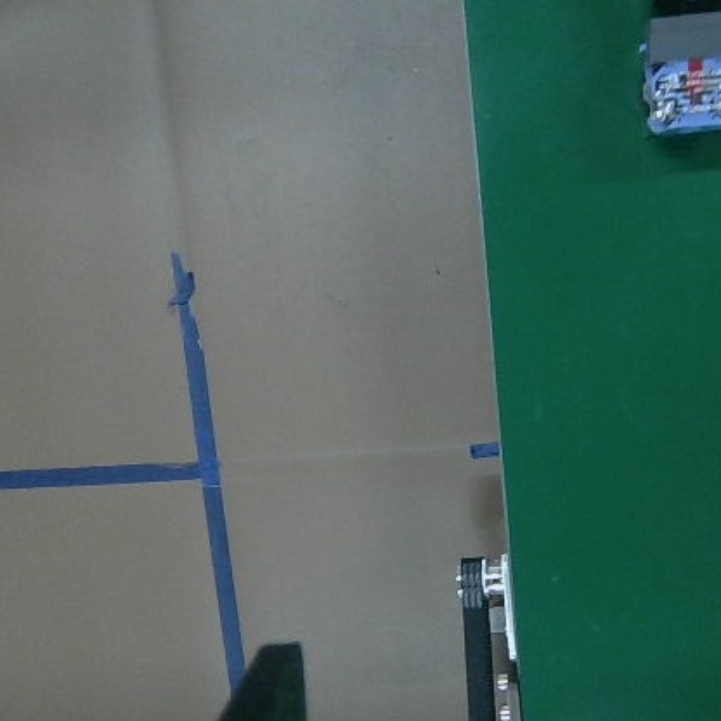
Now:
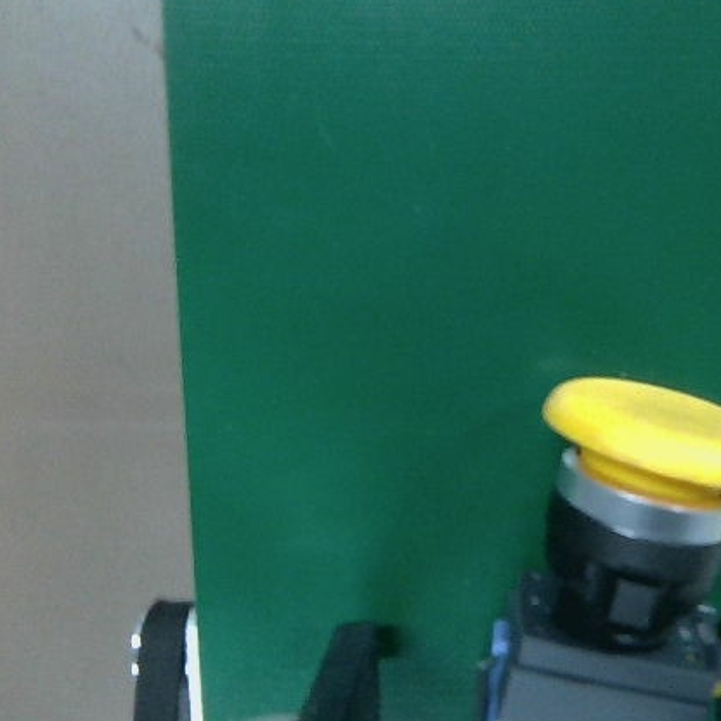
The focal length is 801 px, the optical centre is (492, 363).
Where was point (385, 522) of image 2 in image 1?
[593, 504]
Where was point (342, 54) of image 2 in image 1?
[562, 306]
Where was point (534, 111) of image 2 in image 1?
[646, 322]
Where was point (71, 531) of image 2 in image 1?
[399, 527]
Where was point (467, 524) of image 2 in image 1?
[630, 502]
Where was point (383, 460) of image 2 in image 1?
[590, 476]
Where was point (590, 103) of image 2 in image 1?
[670, 316]
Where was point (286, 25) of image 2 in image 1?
[538, 297]
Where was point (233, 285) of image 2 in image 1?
[520, 406]
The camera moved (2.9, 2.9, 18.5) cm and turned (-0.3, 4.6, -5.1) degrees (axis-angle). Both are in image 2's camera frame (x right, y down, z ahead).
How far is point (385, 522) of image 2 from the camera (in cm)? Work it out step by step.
Same point in image 1: (593, 504)
Lens distortion: small
With the camera's turn undone = (593, 504) rotated by (0.3, -4.6, 5.1) degrees = (516, 504)
Parallax in x = 516 - 385 = 131 px
Pixels from centre = 516 - 492 = 24 px
Depth = (focal length * move right - pixels from centre * move ahead) / parallax = (801 * 2.9 - 24 * 18.5) / 131 = (2322.9 - 444) / 131 = 1878.9 / 131 = 14.3 cm
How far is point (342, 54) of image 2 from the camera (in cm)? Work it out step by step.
Same point in image 1: (562, 306)
Lens distortion: small
With the camera's turn undone = (562, 306) rotated by (0.3, -4.6, 5.1) degrees = (503, 306)
Parallax in y = 306 - 54 = 252 px
Pixels from centre = 306 - 363 = -57 px
Depth = (focal length * move down - pixels from centre * move ahead) / parallax = (801 * 2.9 - (-57) * 18.5) / 252 = (2322.9 - (-1054.5)) / 252 = 3377.4 / 252 = 13.4 cm
